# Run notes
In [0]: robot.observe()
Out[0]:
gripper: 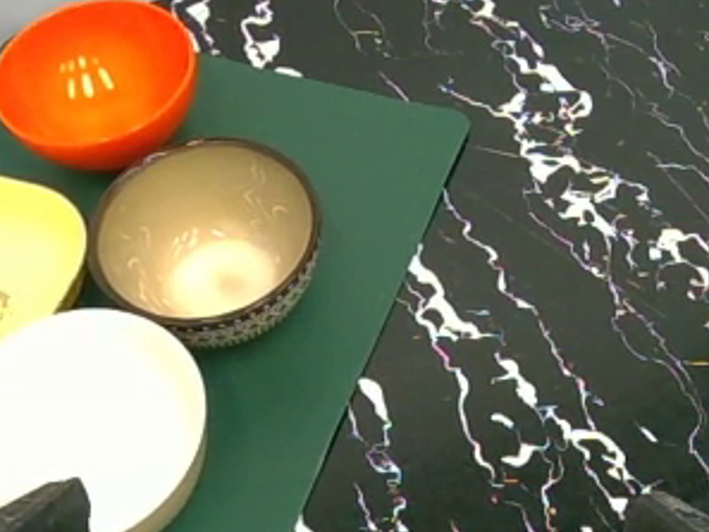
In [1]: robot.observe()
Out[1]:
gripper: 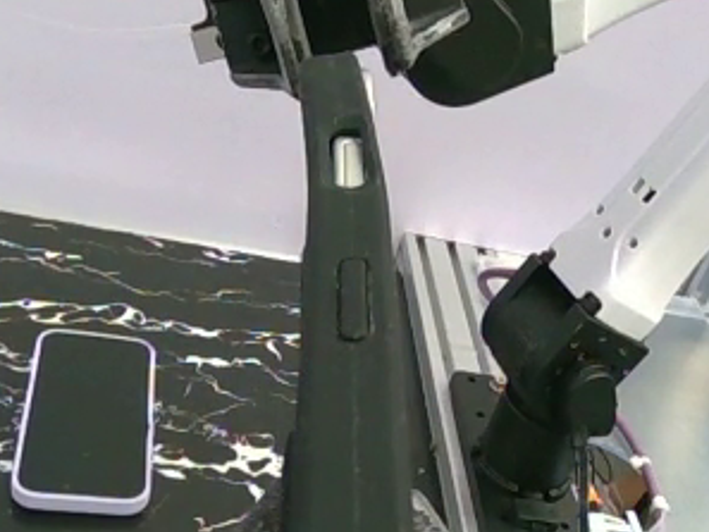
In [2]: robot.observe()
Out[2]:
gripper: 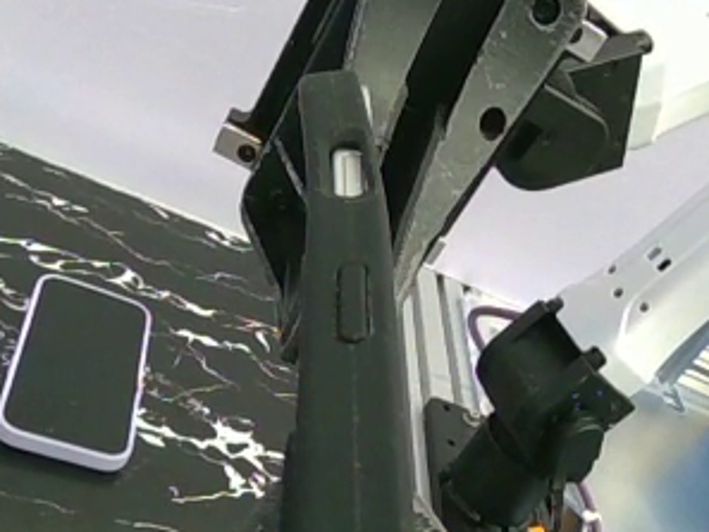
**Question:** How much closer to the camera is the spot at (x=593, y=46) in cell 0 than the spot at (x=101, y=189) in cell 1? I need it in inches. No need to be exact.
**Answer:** 9 inches

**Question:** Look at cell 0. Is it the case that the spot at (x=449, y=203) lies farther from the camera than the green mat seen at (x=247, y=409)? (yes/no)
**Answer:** yes

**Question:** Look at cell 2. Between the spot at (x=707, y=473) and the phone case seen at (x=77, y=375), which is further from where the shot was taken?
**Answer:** the spot at (x=707, y=473)

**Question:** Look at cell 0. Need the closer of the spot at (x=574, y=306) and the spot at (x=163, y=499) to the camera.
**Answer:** the spot at (x=163, y=499)

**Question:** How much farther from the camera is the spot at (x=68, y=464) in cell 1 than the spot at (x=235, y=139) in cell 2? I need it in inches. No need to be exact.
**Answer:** 9 inches

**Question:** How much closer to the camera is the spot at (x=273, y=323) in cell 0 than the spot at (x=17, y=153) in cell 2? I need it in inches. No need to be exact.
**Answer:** 12 inches

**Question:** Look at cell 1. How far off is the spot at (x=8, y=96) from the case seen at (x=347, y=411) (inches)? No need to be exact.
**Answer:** 29 inches

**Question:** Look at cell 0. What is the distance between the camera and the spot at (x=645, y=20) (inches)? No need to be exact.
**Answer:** 24 inches

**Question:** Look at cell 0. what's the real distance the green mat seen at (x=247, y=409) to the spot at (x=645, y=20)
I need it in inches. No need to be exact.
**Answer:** 14 inches

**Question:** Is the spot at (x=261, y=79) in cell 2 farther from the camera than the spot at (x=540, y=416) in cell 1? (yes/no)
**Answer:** yes

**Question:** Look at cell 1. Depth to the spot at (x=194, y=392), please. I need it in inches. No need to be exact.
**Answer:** 24 inches

